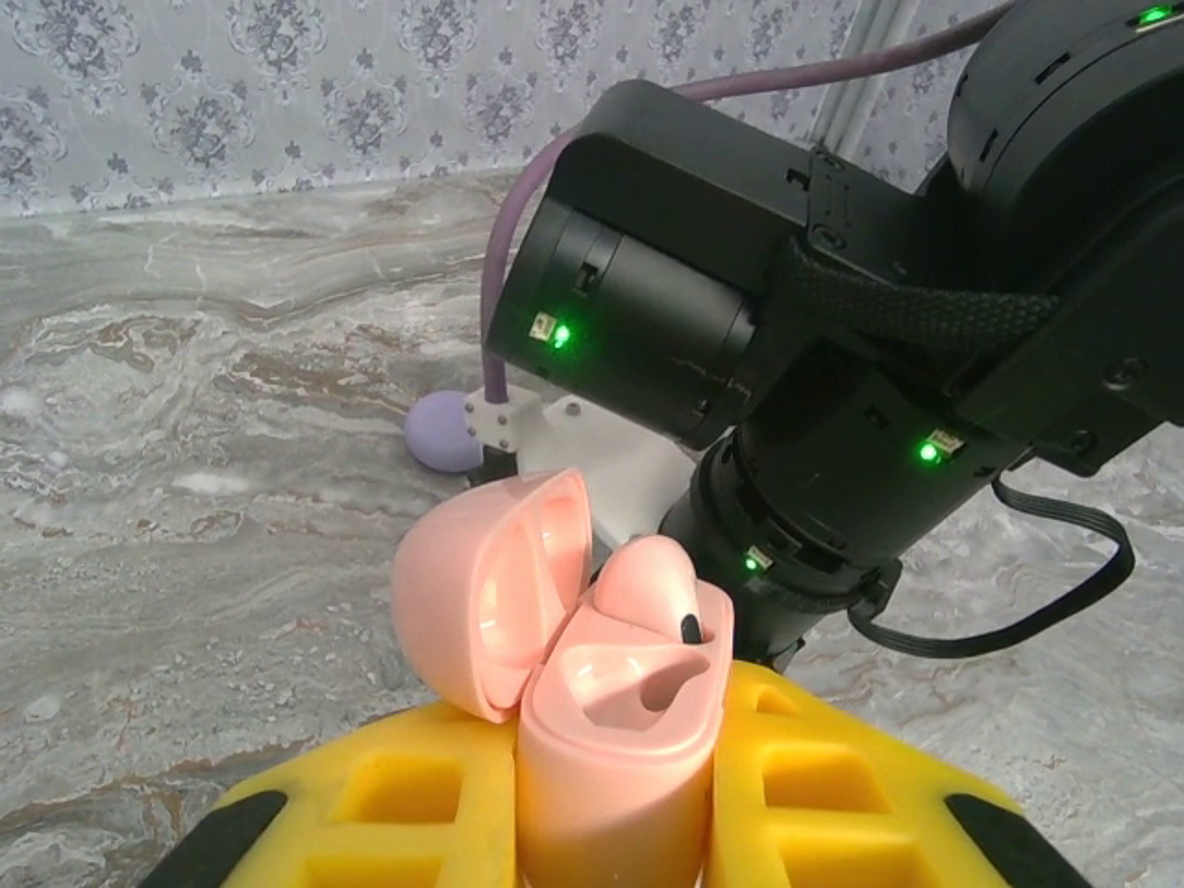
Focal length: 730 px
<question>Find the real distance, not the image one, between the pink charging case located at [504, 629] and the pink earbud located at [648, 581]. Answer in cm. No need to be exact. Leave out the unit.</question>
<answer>2</answer>
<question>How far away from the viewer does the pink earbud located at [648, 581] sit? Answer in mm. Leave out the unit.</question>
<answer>88</answer>
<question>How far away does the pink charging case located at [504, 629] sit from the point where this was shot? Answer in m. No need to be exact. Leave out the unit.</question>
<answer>0.08</answer>
